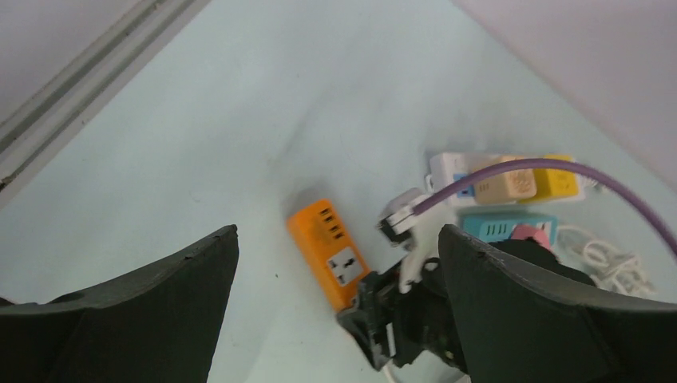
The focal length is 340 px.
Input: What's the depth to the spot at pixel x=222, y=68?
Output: Approximately 16.5 in.
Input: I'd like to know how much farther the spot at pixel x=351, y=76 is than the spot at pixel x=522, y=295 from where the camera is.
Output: Depth difference is 16.2 in.
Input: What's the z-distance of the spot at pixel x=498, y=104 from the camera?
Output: 23.8 in from the camera.
